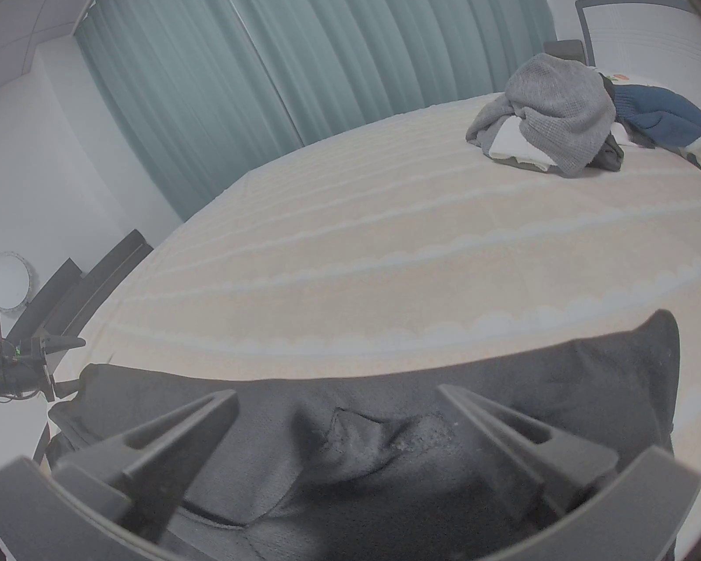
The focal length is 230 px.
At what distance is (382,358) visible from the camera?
0.125 meters

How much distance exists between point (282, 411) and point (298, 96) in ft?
5.133

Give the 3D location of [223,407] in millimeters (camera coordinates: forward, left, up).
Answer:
(76, 50, -52)

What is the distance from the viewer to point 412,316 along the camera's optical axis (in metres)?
0.138

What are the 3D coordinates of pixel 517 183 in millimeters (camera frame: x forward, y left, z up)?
(200, -178, 100)

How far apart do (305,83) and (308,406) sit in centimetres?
155.3

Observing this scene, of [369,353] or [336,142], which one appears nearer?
[369,353]

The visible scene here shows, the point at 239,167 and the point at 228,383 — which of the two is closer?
the point at 228,383

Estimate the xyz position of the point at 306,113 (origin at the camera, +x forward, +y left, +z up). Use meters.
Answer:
(1.183, 0.250, 1.022)

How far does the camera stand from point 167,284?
34.8 cm

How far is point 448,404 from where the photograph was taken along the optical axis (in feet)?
0.261

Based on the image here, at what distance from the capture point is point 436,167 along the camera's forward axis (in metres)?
0.291

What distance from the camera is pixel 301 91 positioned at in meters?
1.084

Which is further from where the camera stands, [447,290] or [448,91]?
[448,91]

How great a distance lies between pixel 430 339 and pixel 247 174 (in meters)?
1.381

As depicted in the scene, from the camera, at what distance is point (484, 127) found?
293mm

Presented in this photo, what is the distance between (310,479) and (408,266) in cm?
14.7

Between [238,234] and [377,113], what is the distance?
1216 mm

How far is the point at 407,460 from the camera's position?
75mm

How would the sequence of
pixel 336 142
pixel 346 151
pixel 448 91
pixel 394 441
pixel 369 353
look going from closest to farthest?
pixel 394 441 < pixel 369 353 < pixel 346 151 < pixel 336 142 < pixel 448 91

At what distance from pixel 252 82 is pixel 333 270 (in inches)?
63.03

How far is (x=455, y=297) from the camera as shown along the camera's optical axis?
0.137 metres

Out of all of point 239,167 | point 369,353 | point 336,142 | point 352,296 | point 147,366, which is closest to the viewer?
point 369,353
